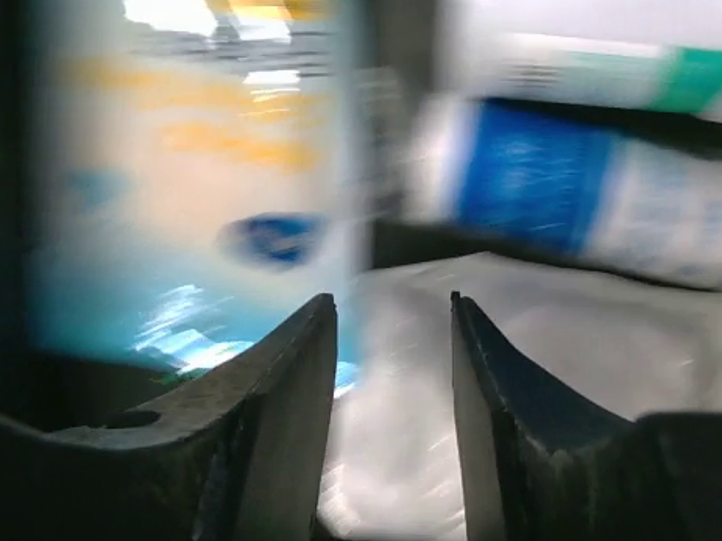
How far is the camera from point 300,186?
15.0 cm

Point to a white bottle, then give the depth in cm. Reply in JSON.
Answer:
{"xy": [637, 3], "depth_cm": 10.1}

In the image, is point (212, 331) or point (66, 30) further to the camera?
point (212, 331)

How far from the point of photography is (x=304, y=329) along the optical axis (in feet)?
0.393

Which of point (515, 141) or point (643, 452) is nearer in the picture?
point (643, 452)

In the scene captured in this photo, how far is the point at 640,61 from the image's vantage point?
0.106 m

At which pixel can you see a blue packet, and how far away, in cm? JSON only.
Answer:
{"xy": [200, 127], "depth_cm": 14.7}

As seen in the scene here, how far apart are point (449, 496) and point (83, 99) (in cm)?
15.8

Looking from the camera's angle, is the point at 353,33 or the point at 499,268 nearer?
the point at 353,33

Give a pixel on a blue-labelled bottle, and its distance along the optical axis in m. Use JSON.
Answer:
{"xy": [590, 190], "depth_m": 0.125}

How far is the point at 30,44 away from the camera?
160 mm

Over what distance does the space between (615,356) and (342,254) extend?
81 mm

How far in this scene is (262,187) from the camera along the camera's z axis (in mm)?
151

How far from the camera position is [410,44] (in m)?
0.157

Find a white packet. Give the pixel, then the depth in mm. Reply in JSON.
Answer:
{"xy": [560, 331], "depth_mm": 172}

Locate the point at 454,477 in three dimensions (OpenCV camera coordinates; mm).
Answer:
(30, 66, 197)

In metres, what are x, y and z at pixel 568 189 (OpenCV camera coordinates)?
(0.044, -0.017, 0.126)

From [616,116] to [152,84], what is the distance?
0.106 metres

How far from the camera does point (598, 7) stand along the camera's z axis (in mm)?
102

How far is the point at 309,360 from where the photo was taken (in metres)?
0.121

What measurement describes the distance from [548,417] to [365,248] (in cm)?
10.0
